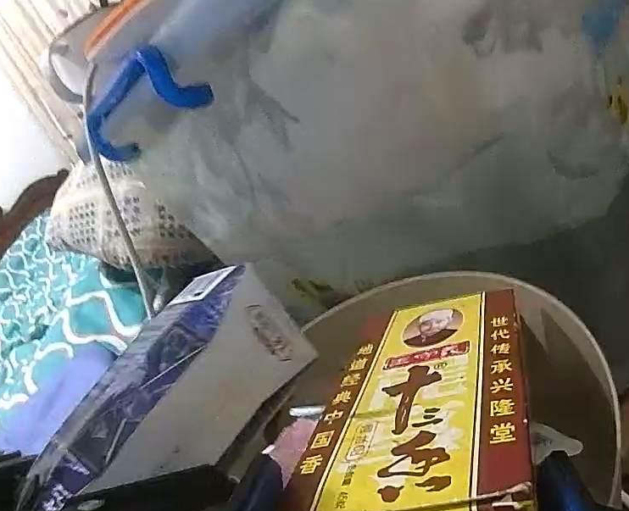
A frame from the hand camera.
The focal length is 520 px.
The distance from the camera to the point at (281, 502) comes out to 11.1 cm.
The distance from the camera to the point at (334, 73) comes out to 25.4 cm.
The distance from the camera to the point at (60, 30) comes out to 163.9 cm.
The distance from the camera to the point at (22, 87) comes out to 217.0 cm.
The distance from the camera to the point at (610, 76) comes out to 27.8 cm.
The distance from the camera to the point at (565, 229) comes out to 27.6 cm.
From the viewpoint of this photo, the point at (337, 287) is 41.8 cm away.
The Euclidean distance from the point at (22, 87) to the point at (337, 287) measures 244.1 cm.
